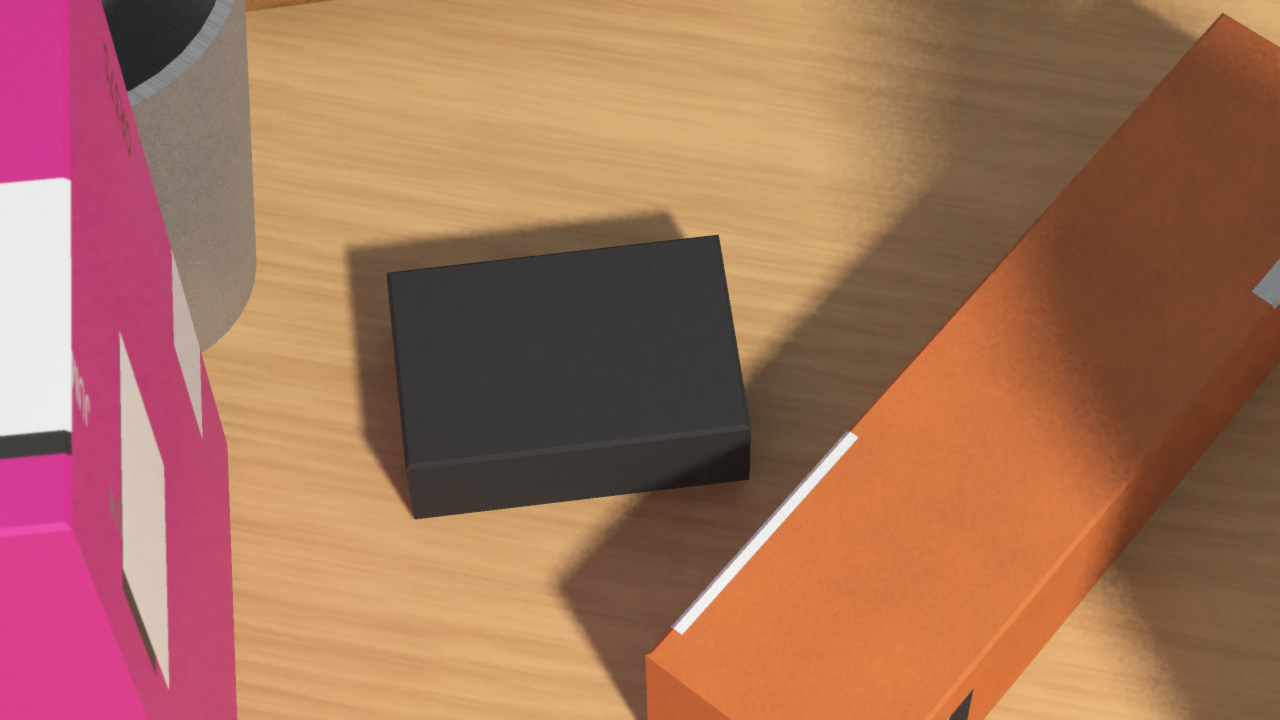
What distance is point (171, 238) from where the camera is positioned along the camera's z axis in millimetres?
531

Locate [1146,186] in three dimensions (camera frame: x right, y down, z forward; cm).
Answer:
(9.4, -3.2, 54.7)

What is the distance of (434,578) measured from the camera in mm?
551

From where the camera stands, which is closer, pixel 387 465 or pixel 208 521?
pixel 208 521

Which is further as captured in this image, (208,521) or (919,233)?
(919,233)

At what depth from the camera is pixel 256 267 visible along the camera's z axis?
1.923 feet

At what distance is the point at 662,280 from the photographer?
1.831 feet

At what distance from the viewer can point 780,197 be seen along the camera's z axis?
0.592m

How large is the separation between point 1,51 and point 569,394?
166mm

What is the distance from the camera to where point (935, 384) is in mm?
527

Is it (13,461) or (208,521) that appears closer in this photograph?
(13,461)

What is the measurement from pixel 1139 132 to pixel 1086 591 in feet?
0.284

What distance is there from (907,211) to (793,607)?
0.115 meters

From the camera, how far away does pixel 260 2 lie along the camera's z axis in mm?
605

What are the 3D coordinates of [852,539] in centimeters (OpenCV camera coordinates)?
(3.7, 3.1, 51.2)

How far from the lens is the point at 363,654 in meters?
0.544

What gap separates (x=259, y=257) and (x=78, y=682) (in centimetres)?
19.1

